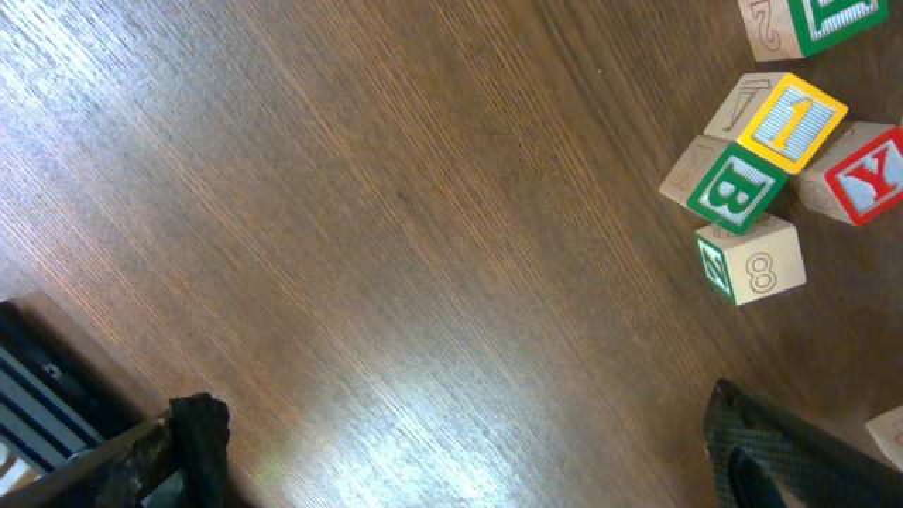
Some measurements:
Input: Is the pale wooden block at pixel (x=754, y=267) to the left or right of the gripper in the image? Format: JSON
Output: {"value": "right"}
Input: From the camera's perspective, does the hand sit right or left of the green block at pixel (x=741, y=184)? Format: JSON
Output: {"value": "left"}
Input: In the image, to move the green block at pixel (x=741, y=184) to the pale wooden block at pixel (x=754, y=267), is the direction down or up? Format: JSON
Output: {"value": "down"}
